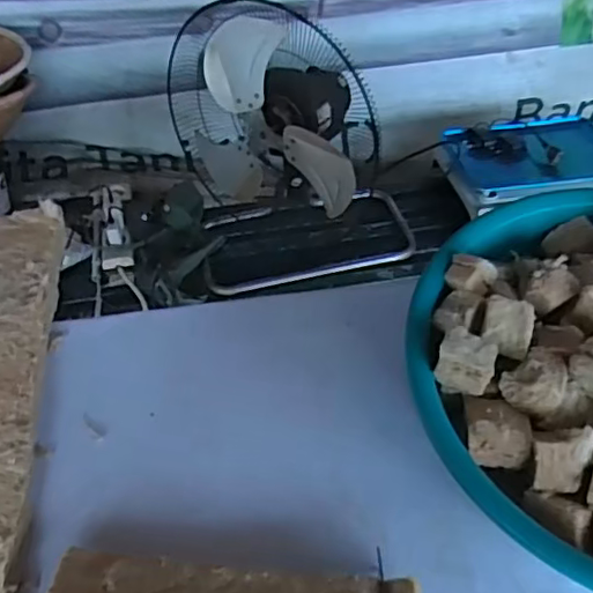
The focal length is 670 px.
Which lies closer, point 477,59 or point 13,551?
point 13,551

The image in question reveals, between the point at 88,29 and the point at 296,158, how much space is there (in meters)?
0.653

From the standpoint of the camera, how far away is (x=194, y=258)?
4.244 feet

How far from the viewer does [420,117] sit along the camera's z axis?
1.545 m

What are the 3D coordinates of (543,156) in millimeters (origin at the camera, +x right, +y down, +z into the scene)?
(493, -279, 1341)

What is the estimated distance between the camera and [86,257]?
1.321 m

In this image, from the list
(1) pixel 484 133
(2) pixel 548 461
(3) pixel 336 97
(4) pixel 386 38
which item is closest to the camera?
(2) pixel 548 461

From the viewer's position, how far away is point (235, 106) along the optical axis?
112.6 centimetres

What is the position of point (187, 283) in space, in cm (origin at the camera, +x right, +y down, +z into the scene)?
(-20.8, -2.4, 127.6)

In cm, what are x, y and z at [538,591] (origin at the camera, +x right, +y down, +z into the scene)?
(18.2, 22.2, 50.4)

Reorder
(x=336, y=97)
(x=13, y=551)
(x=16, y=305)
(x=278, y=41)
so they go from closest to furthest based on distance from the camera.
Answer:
(x=13, y=551)
(x=16, y=305)
(x=278, y=41)
(x=336, y=97)

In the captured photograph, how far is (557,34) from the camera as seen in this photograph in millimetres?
1545

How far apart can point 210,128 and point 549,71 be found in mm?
847

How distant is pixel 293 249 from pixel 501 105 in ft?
2.218

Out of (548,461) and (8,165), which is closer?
(548,461)

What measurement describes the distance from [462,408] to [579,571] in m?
0.128

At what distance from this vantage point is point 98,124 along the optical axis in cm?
152.6

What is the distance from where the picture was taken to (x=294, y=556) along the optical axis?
1.722 feet

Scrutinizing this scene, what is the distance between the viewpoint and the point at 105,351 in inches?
25.72

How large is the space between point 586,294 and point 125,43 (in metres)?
1.245

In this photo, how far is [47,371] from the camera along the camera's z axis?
25.30 inches

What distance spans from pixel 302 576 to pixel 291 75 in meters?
0.843

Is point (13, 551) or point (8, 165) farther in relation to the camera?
point (8, 165)
